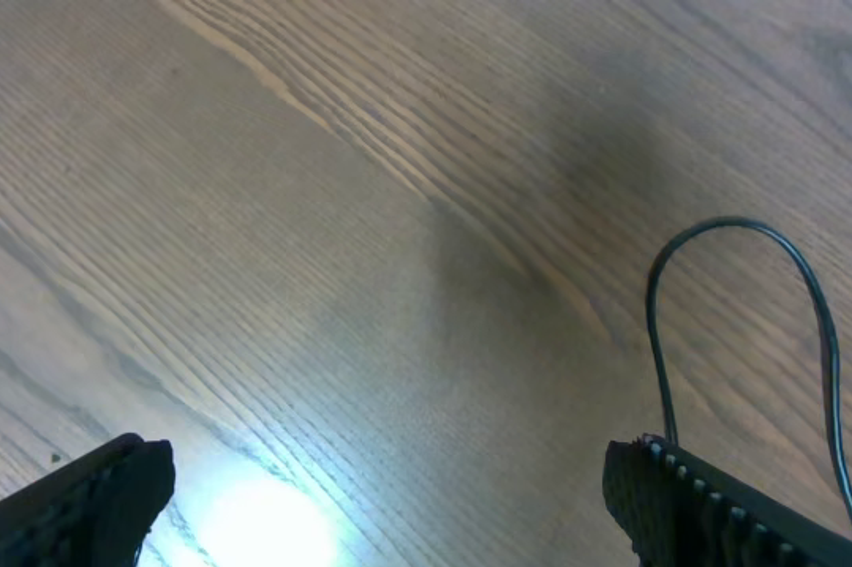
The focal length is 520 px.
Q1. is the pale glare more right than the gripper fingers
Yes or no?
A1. No

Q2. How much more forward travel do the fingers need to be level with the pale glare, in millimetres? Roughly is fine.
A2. 131 millimetres

